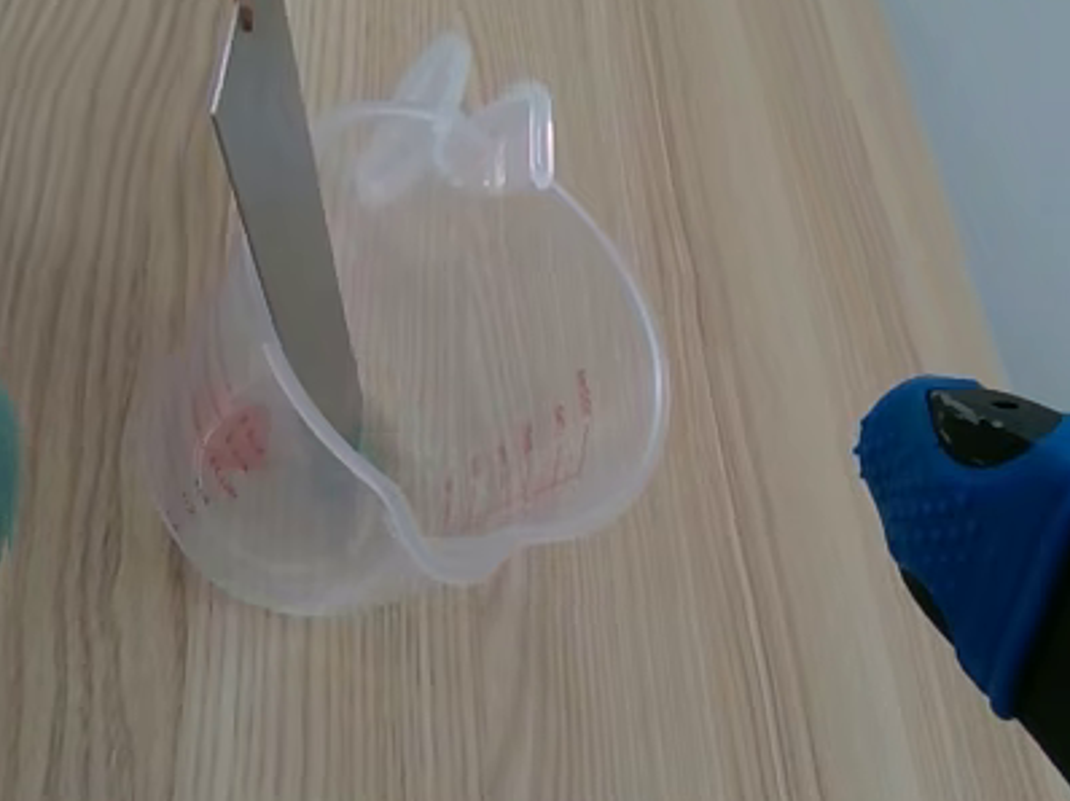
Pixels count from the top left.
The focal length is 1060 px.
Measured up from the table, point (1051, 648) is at 17.9 cm.
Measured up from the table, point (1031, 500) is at 18.3 cm.
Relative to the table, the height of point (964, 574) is 17.3 cm.
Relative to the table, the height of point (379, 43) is 0.0 cm.
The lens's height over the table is 22.6 cm.
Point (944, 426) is 17.6 cm above the table.
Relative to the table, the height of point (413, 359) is 0.0 cm.
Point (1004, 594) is 17.6 cm above the table.
